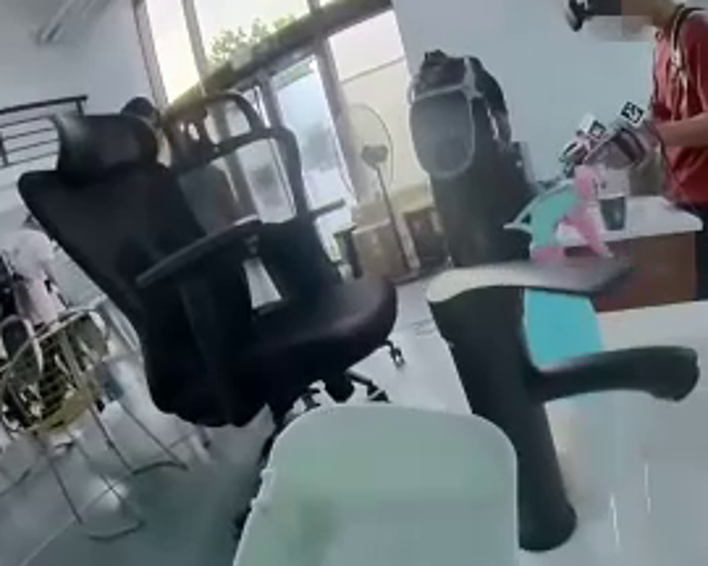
Is the gap between the camera and the cup at (614, 213) smaller than 0.4 m?
1: No
2: Yes
1
What is the direct line distance between point (218, 108) and point (373, 187)?
1: 1.33 m
2: 2.84 m
3: 1.94 m
2
Of point (633, 344) and point (321, 192), is the latter farther from the camera?
1: Yes
2: No
1
Which is further off, point (373, 187) or point (218, 108)?
1: point (218, 108)
2: point (373, 187)
2
Estimate the true distance between the cup at (614, 213) and point (489, 24).
1: 9.70 m
2: 2.91 m
3: 4.35 m
4: 6.49 m
2
